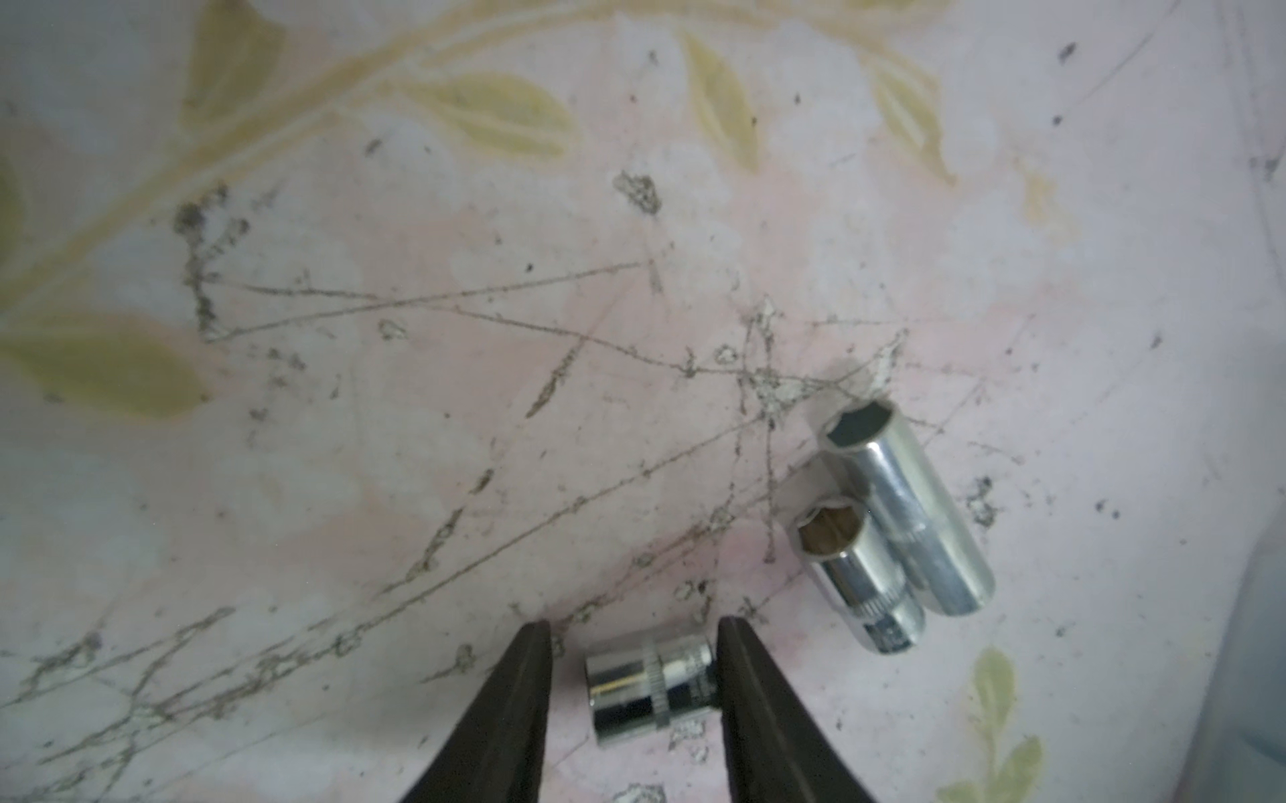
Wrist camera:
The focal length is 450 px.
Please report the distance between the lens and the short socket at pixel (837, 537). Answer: Looks like 9.3 centimeters.
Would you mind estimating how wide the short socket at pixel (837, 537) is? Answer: Maybe 1.6 centimeters.
